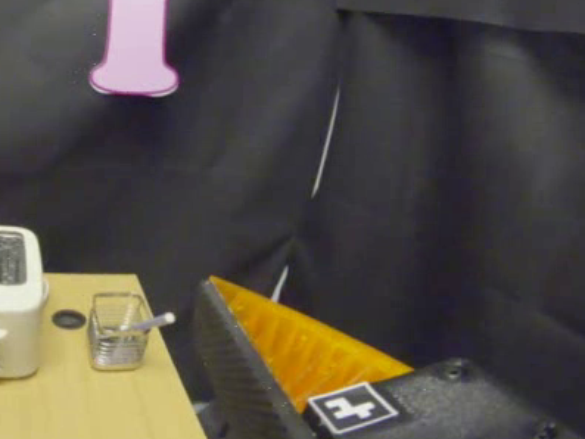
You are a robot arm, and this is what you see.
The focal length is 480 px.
* **the spot at (271,92) distance to camera (centimetres):** 91.8
* **the spot at (324,289) distance to camera (centimetres):** 104.5
* **the spot at (2,336) distance to camera (centimetres):** 46.0
